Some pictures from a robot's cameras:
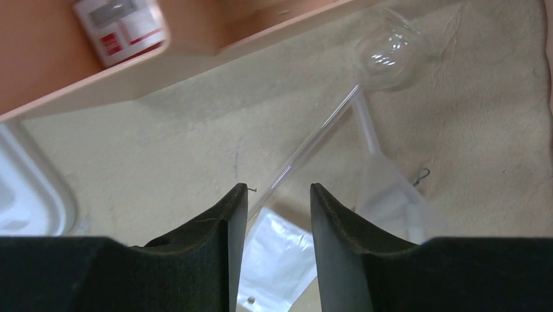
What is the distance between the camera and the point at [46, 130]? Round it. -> 8 inches
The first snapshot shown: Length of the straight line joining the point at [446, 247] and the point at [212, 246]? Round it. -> 2 inches
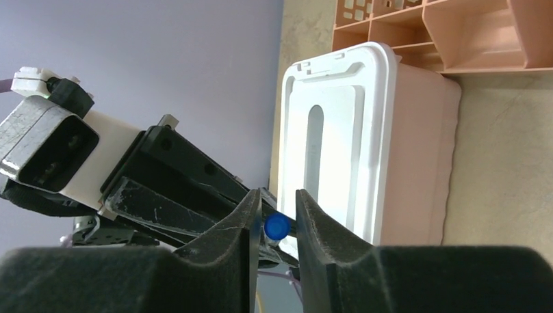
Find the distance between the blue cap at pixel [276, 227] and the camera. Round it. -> 6 inches
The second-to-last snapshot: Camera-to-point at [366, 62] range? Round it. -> 6 inches
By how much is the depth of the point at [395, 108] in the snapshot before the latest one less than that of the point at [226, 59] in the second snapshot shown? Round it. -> 26 inches
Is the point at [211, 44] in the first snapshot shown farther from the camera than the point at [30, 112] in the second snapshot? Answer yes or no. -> no
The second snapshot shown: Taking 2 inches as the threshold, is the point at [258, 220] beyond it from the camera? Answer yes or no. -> yes
